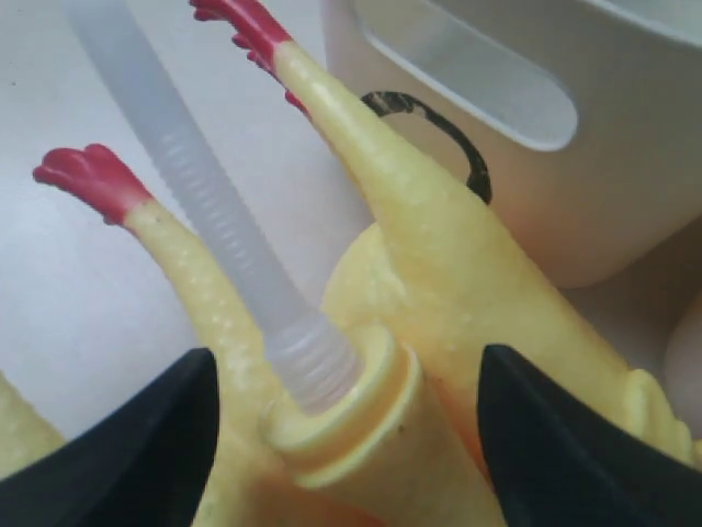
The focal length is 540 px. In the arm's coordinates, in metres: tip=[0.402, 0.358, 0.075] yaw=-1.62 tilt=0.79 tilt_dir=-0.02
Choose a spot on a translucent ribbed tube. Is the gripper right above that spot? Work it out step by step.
Translucent ribbed tube: pixel (315, 361)
Where the gripper would land: (347, 384)
Error right in the picture: about -0.007 m
Error up in the picture: about 0.004 m
Picture right, in the arm's axes = (cos(yaw), sin(yaw)) = (cos(-1.62), sin(-1.62)) = (-0.049, -0.999)
Picture up, in the arm's axes = (-sin(yaw), cos(yaw)) = (0.999, -0.049)
Move = error right * picture right + error up * picture up = -0.007 * (-0.049, -0.999) + 0.004 * (0.999, -0.049) = (0.004, 0.007) m
Target = tip + move = (0.402, 0.358) + (0.004, 0.007) = (0.406, 0.365) m
Distance to move = sqrt(0.004^2 + 0.007^2) = 0.008 m
Lined up (within 0.02 m)? 0.008 < 0.02, so yes
